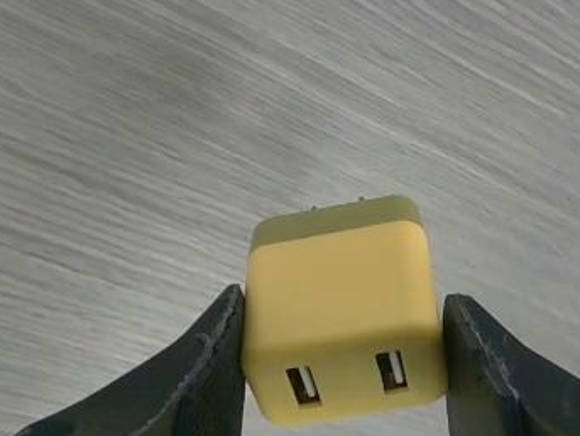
the yellow plug at 342,327 distance from lens (centimetres) = 12.8
distance between point 273,5 and the yellow plug at 342,327 (centimetres) = 14.0
line length point 224,235 to point 349,83 (centimetres) = 7.2
camera-to-point 273,5 distance (centimetres) = 23.0
Euclidean distance point 63,338 to point 159,254 (centimetres) = 4.4
